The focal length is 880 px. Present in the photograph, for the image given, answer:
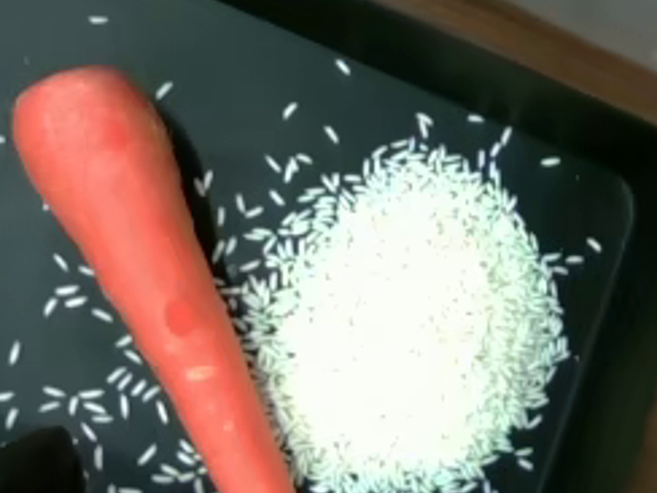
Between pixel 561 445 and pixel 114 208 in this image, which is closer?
pixel 114 208

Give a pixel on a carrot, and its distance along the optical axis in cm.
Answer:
(152, 284), 27.2 cm

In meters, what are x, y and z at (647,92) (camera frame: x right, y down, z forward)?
(0.120, -0.057, 0.311)

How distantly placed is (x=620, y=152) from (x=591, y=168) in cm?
1.6

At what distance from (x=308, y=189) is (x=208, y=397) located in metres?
0.073

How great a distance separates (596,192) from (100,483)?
7.40 inches

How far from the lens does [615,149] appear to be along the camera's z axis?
0.292 meters

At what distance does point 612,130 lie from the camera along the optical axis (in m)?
0.283

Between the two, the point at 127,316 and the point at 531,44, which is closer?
the point at 127,316

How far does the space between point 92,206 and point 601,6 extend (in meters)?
0.166

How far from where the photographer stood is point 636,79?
311 mm

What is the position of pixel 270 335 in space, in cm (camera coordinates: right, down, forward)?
(-1.7, 2.8, 29.9)

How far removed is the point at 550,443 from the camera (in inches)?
11.96

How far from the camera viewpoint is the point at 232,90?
30.1cm

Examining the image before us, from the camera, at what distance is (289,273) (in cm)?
30.0

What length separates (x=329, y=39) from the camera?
29.8 cm

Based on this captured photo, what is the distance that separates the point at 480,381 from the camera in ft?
0.989

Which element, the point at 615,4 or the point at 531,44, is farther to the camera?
the point at 531,44
